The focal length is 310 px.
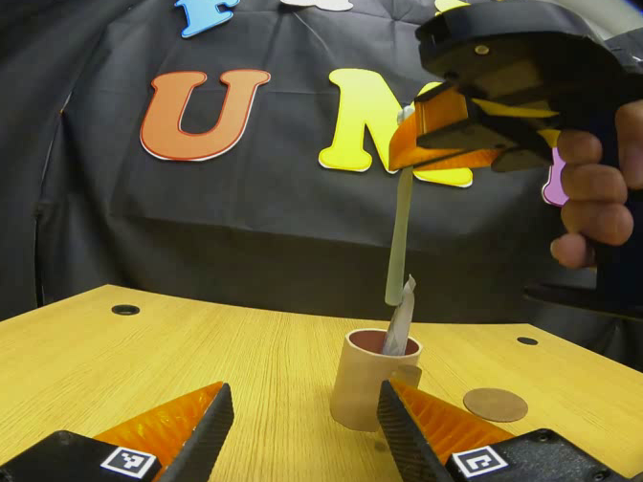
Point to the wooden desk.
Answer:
(36, 370)

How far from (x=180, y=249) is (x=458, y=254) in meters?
0.617

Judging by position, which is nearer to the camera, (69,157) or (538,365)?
(538,365)

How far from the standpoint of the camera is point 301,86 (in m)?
0.635

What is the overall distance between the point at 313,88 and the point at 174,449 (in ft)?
2.452

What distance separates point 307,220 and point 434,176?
297 millimetres

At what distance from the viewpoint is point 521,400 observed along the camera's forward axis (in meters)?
0.296

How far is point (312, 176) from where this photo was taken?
63.4cm

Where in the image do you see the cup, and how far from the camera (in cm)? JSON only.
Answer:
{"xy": [365, 380], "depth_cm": 24.0}

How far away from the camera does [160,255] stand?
61.2 centimetres

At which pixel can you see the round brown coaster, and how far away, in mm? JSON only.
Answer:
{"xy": [495, 405], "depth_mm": 290}

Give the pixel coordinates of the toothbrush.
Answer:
(400, 236)

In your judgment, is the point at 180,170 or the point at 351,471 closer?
the point at 351,471

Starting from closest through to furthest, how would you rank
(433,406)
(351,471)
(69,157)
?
(433,406) → (351,471) → (69,157)

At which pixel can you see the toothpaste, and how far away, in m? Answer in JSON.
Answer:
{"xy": [400, 329], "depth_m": 0.244}

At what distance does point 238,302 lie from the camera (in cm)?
63.5

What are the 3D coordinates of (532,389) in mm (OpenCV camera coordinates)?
(321, 242, 325)

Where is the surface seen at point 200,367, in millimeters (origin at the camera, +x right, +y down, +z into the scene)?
(-154, 181, 336)

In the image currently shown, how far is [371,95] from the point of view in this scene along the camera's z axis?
0.636m

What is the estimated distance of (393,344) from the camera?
245 millimetres

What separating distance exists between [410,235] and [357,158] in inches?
8.69

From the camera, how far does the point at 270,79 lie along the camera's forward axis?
0.628 metres
